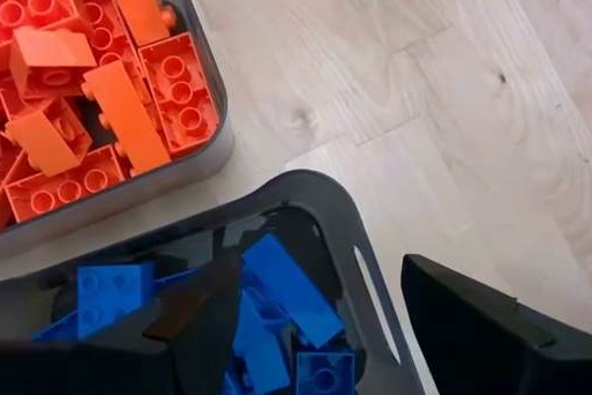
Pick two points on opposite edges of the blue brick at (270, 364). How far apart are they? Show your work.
Actual size ≈ 2.0 cm
Endpoints: (247, 372), (283, 360)
Size in pixels = √((283 − 247)² + (372 − 360)²) = 38 px
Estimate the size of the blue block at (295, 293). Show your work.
Actual size ≈ 6.4 cm
Endpoints: (255, 245), (332, 337)
Size in pixels = √((332 − 255)² + (337 − 245)²) = 120 px
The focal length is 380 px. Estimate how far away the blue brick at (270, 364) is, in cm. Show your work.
Distance from the camera = focal length × actual size / size in pixels = 380 × 2.0 / 38 = 20.0 cm
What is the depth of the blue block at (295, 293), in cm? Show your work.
Distance from the camera = focal length × actual size / size in pixels = 380 × 6.4 / 120 = 20.3 cm
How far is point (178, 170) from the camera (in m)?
0.175
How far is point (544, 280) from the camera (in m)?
0.236
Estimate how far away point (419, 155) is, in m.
0.241
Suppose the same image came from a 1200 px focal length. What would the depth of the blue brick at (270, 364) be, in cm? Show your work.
Distance from the camera = focal length × actual size / size in pixels = 1200 × 2.0 / 38 = 63.2 cm
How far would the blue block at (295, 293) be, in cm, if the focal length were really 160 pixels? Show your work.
Distance from the camera = focal length × actual size / size in pixels = 160 × 6.4 / 120 = 8.5 cm
